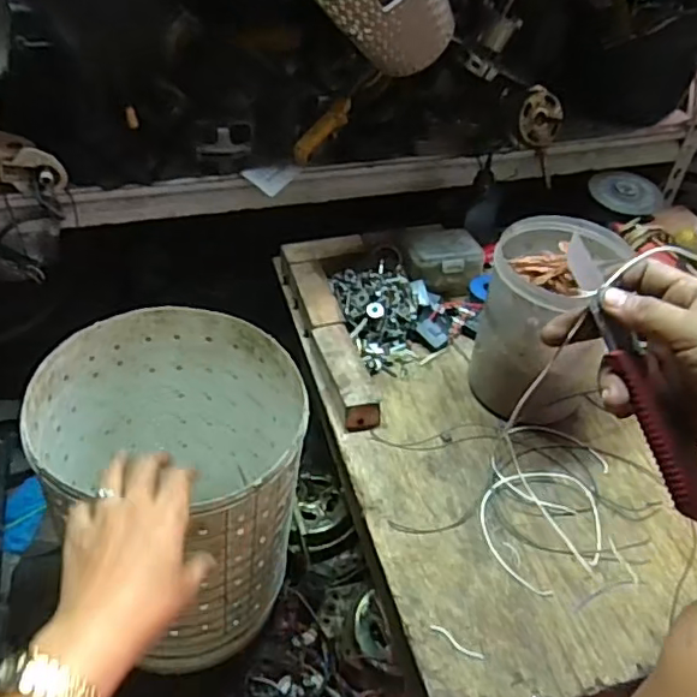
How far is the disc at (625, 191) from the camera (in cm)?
90.4
